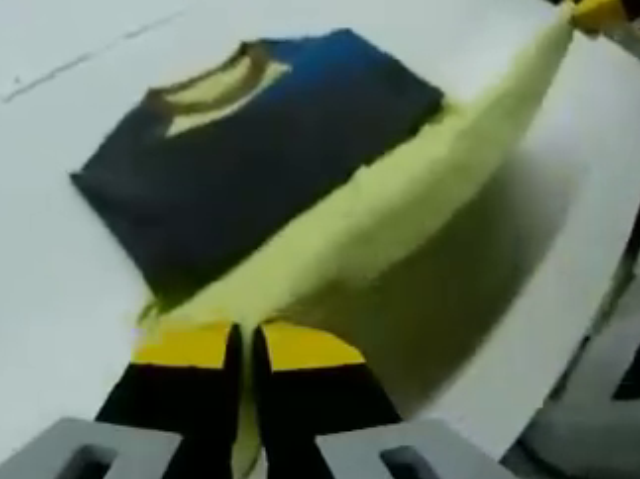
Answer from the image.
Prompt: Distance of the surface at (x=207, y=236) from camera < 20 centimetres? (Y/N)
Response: N

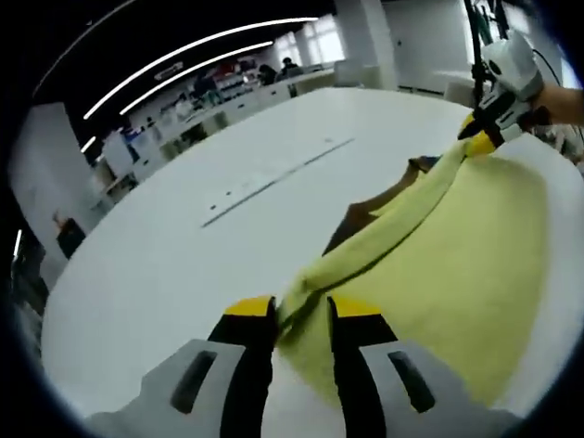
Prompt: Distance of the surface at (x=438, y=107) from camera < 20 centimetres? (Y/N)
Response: N

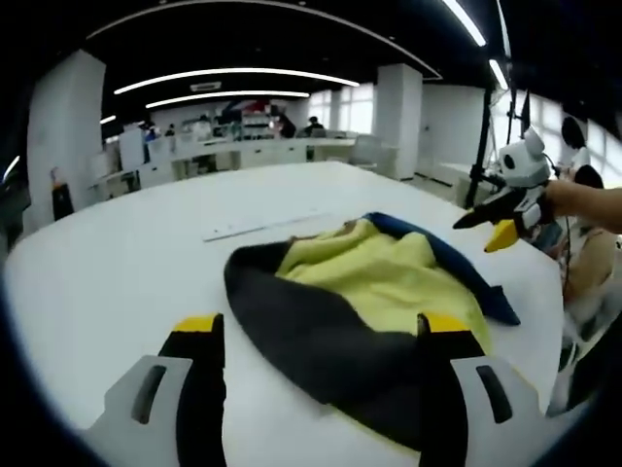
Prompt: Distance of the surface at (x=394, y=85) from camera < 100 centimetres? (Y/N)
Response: N

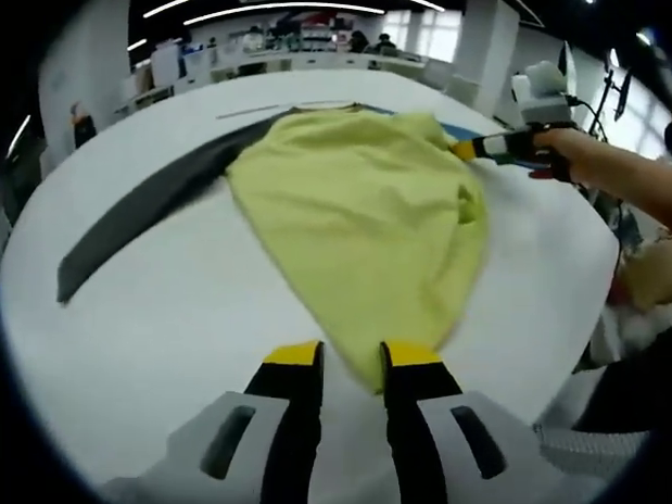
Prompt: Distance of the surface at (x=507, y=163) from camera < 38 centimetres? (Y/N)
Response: Y

